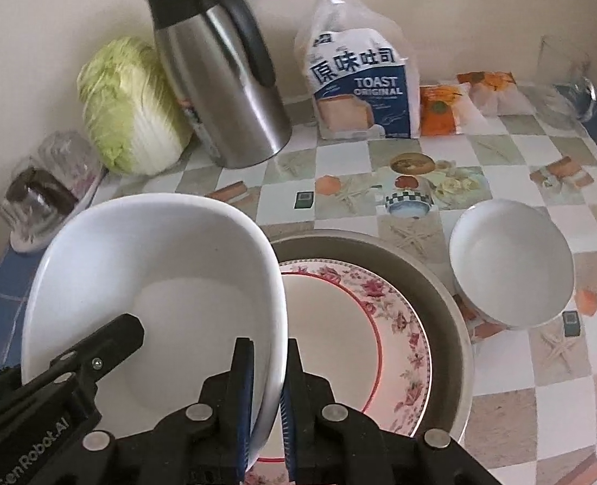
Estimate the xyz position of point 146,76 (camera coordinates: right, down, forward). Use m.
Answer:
(-0.187, -0.217, 0.356)

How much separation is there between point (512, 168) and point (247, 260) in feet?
1.17

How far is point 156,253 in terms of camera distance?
0.14 metres

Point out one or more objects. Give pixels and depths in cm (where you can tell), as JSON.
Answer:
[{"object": "grey metal basin", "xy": [444, 317], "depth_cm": 20.4}, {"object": "glass", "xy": [572, 89]}, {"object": "floral plate", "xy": [341, 328]}, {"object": "smaller white bowl", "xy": [512, 263], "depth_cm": 24.5}]

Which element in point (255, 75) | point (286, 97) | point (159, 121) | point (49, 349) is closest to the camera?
point (49, 349)

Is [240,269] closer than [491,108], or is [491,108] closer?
[240,269]

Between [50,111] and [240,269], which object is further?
[50,111]

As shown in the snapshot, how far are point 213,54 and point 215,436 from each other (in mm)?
370

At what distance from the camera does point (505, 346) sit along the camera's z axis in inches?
9.17

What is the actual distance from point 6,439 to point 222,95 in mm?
383

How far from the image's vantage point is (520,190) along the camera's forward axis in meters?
0.31

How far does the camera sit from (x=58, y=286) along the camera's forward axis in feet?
0.38

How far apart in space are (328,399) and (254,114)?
37.2 centimetres

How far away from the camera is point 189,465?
0.186ft

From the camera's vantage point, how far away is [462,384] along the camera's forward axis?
0.569ft

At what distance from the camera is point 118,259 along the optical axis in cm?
13.6

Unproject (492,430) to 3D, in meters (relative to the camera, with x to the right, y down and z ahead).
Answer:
(0.156, 0.141, 0.197)

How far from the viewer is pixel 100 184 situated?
1.691ft
